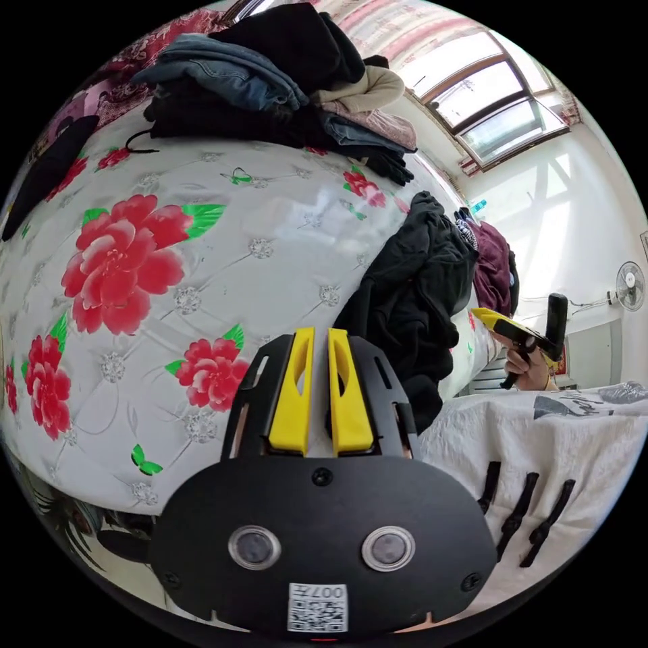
(1) Report the depth value at the point at (314, 173). (in cm) Tell me briefly.
Solution: Maybe 36.3 cm.
(2) Is the point at (202, 380) more remote from the camera than the point at (489, 250)? Write 1 for yes and 0 for no.
Solution: 0
(3) Can you tell if the point at (383, 226) is closer to the camera than the point at (262, 268)? Write 1 for yes and 0 for no.
Solution: 0
(4) How far would I have to move to get from the point at (314, 173) to the point at (489, 250) in a straight line (cm)? Tell me briefly.
Solution: Around 113.1 cm.
